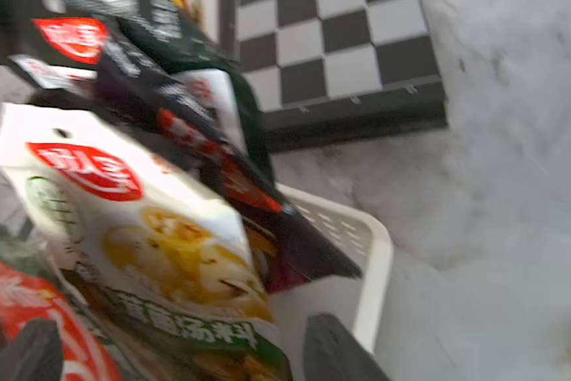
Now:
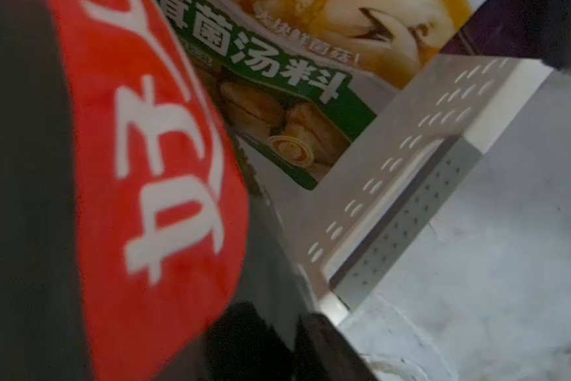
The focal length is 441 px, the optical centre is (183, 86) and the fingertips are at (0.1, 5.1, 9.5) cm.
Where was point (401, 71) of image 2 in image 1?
[266, 311]
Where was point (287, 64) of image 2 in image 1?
[213, 328]
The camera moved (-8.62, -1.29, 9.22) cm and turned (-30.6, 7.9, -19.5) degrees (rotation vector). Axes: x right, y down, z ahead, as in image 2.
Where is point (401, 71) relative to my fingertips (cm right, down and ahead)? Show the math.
Match in image 1: (266, 311)
Lens distortion: small
With the camera's turn undone = (266, 311) rotated by (30.6, -7.9, 19.5) degrees = (166, 64)
Parallax in x = 166 - 401 = -235 px
Pixels from centre = 166 - 183 = -17 px
Depth = (focal length · move right - pixels from centre · move ahead) / parallax = (441 · (-8.62) - (-17) · 9.22) / (-235) = (-3801.42 - (-156.74)) / (-235) = -3644.68 / (-235) = 15.5 cm
Right of the camera = (x - centre x) · depth / focal length = (401 - 183) · 15.5 / 441 = 7.7 cm
Down from the camera = (y - centre y) · depth / focal length = (71 - 86) · 15.5 / 441 = -0.5 cm
Offset = (right, down, depth) - fingertips = (7.7, -0.5, 15.5) - (0.1, 5.1, 9.5) = (7.6, -5.6, 6.0) cm
Would closing now pinch that exact spot? no
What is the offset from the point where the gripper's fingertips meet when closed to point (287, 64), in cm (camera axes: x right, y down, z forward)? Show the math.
Match in image 1: (213, 328)
Lens distortion: small
With the camera's turn undone = (213, 328) rotated by (30.6, -7.9, 19.5) degrees = (116, 63)
Parallax in x = 116 - 287 = -171 px
Pixels from centre = 116 - 183 = -67 px
Depth = (focal length · move right - pixels from centre · move ahead) / parallax = (441 · (-8.62) - (-67) · 9.22) / (-171) = (-3801.42 - (-617.74)) / (-171) = -3183.68 / (-171) = 18.6 cm
Right of the camera = (x - centre x) · depth / focal length = (287 - 183) · 18.6 / 441 = 4.4 cm
Down from the camera = (y - centre y) · depth / focal length = (64 - 86) · 18.6 / 441 = -0.9 cm
Offset = (right, down, depth) - fingertips = (4.4, -0.9, 18.6) - (0.1, 5.1, 9.5) = (4.3, -6.0, 9.1) cm
Would closing now pinch that exact spot? no
